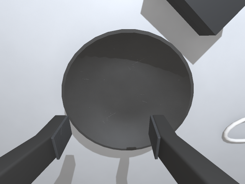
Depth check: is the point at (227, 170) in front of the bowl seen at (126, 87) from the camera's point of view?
No.
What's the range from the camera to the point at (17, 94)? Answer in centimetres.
17.9 cm.
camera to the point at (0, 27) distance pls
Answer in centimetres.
14.9 cm.
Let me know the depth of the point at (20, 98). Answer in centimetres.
18.2 cm.
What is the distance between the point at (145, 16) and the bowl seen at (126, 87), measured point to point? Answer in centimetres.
8.4 cm.
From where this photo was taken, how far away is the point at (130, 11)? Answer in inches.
5.7 in.
